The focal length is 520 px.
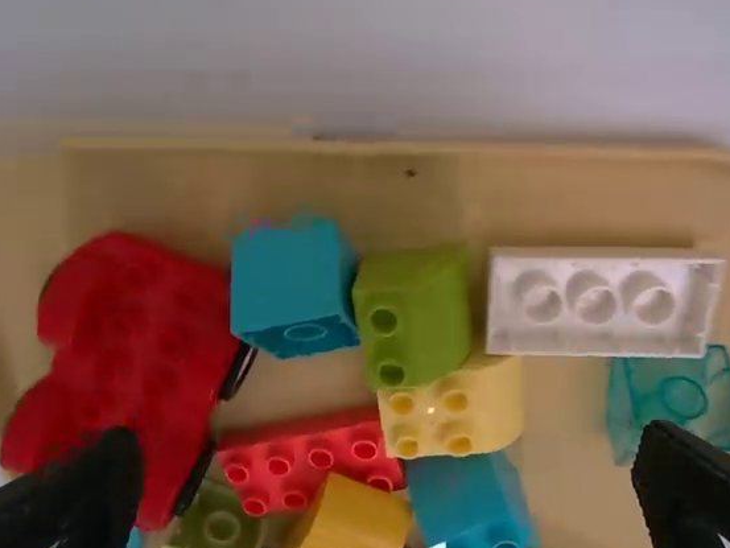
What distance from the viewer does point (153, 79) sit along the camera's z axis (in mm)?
154

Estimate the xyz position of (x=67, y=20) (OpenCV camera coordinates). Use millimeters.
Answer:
(-86, -73, 150)

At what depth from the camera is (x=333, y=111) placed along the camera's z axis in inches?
5.90

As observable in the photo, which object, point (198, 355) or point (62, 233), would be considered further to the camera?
point (62, 233)

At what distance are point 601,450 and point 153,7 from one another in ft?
0.668

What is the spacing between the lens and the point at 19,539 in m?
0.067

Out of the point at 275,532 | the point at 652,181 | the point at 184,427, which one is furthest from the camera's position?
the point at 275,532

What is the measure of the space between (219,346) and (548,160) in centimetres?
10.9

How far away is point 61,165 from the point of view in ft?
0.546

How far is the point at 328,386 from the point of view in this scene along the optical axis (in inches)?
7.29

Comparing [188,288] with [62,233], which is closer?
[188,288]

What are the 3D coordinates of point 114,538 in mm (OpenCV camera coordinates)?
(-42, 44, 88)

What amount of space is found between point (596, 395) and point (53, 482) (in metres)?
0.159

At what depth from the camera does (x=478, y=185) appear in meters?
0.151

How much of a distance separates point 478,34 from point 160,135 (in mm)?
98

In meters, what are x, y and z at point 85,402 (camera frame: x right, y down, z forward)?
(-0.089, 0.041, 0.168)

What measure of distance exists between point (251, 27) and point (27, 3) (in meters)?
0.066

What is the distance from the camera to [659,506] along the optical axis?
0.086m

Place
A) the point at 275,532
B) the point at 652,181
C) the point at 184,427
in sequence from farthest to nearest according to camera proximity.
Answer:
the point at 275,532, the point at 184,427, the point at 652,181

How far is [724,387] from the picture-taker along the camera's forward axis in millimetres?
158

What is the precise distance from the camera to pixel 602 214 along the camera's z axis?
0.149m

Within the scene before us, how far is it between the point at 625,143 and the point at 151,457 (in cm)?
17.2
